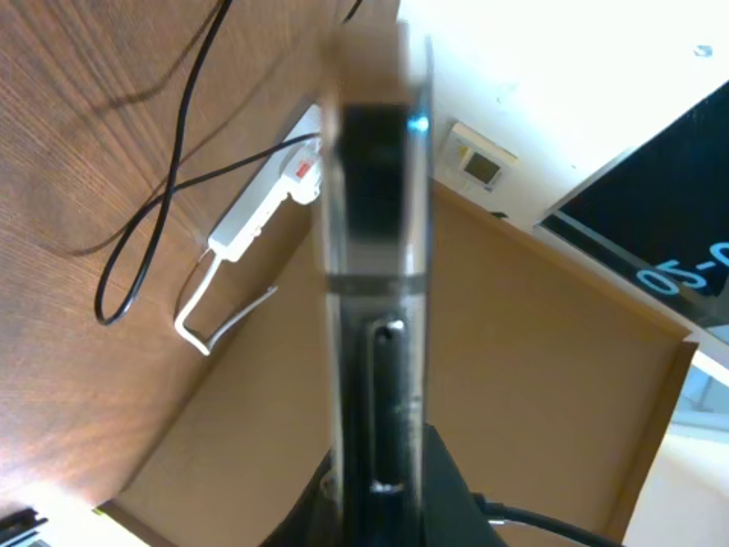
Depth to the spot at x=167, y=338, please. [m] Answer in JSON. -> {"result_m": 0.606}
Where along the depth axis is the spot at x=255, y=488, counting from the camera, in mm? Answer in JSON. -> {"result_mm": 851}
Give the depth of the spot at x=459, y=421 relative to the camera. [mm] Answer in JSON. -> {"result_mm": 879}
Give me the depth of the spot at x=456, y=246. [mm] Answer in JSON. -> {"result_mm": 982}
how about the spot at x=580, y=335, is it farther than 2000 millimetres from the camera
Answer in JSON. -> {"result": false}
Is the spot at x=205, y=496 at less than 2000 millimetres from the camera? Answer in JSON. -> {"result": true}
